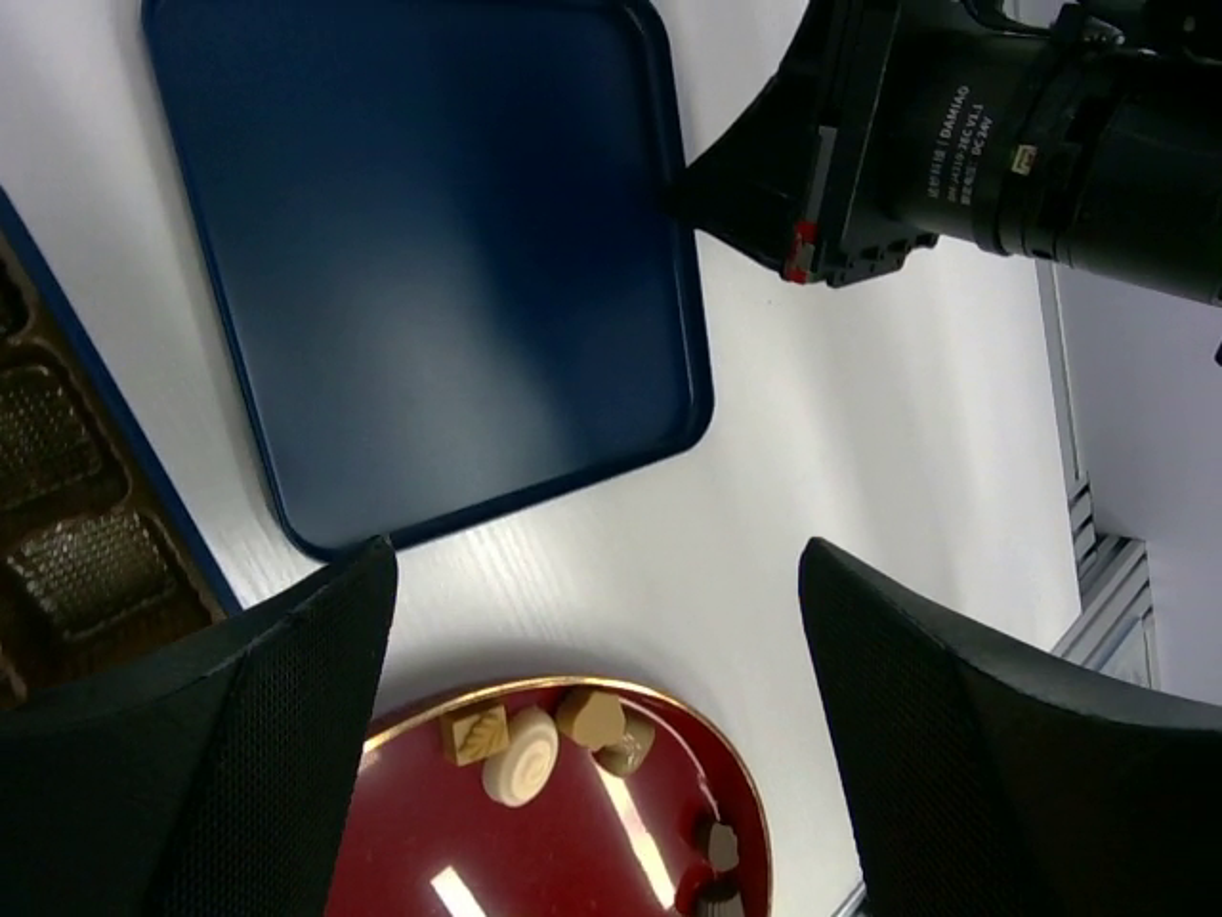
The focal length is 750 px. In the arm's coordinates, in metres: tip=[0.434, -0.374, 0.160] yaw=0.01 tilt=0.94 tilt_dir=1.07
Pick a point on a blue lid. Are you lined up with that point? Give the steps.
Blue lid: pixel (455, 281)
Where the gripper would land if it went straight down: (378, 483)
Offset right in the picture ≈ 0.030 m
Offset up in the picture ≈ 0.072 m
Picture right, in the arm's axes = (cos(yaw), sin(yaw)) = (cos(0.01), sin(0.01)) = (1.000, 0.010)
Picture up, in the arm's axes = (-sin(yaw), cos(yaw)) = (-0.010, 1.000)
Move = offset right × picture right + offset up × picture up = 0.030 × (1.000, 0.010) + 0.072 × (-0.010, 1.000) = (0.029, 0.072) m
New position = tip + move = (0.434, -0.374) + (0.029, 0.072) = (0.463, -0.302) m
Length of the move = √(0.029² + 0.072²) = 0.078 m
Lined up (within 0.02 m)? 0.078 ≥ 0.02, so no
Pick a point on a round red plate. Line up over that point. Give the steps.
Round red plate: pixel (604, 845)
Where the gripper would land if it went straight down: (378, 483)
Offset right in the picture ≈ 0.098 m
Offset up in the picture ≈ -0.173 m
Picture right, in the arm's axes = (cos(yaw), sin(yaw)) = (cos(0.01), sin(0.01)) = (1.000, 0.010)
Picture up, in the arm's axes = (-sin(yaw), cos(yaw)) = (-0.010, 1.000)
Move = offset right × picture right + offset up × picture up = 0.098 × (1.000, 0.010) + (-0.173) × (-0.010, 1.000) = (0.100, -0.172) m
New position = tip + move = (0.434, -0.374) + (0.100, -0.172) = (0.534, -0.546) m
Length of the move = √(0.100² + (-0.172)²) = 0.199 m
Already lined up (within 0.02 m)? 0.199 ≥ 0.02, so no
